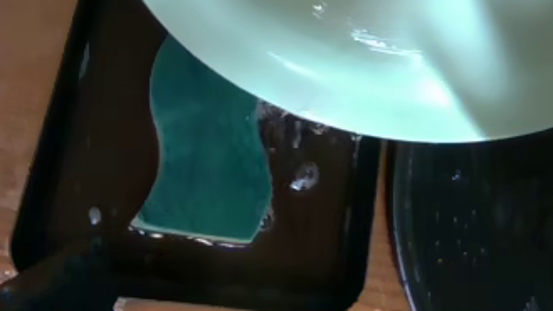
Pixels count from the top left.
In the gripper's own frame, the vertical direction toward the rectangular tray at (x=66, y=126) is down.
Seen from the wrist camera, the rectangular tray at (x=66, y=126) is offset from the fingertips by 6.1 inches to the left.
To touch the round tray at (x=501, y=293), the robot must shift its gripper 4.4 inches to the right, 9.0 inches down and 7.9 inches forward.
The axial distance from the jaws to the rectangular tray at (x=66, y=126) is 7.7 inches.
